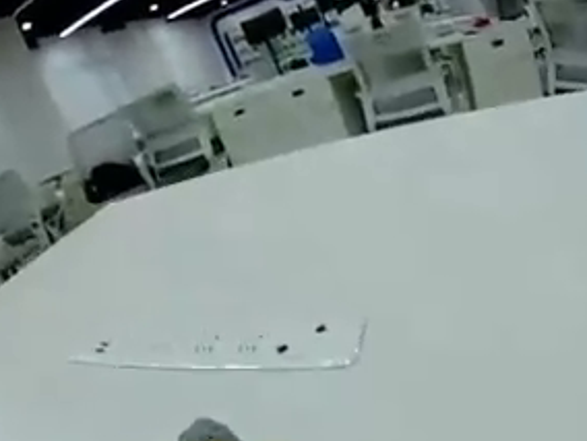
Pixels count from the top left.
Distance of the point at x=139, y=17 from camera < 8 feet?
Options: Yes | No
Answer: No
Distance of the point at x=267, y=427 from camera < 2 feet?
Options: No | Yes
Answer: Yes
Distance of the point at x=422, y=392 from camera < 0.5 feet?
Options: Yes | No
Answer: No
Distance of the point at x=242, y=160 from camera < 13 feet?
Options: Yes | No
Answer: Yes
